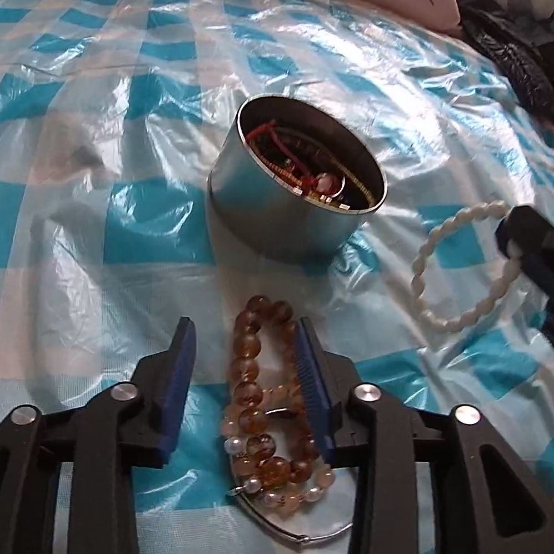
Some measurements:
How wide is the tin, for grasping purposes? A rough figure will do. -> 9 cm
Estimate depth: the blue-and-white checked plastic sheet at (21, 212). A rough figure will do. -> 16 cm
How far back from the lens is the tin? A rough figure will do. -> 17 cm
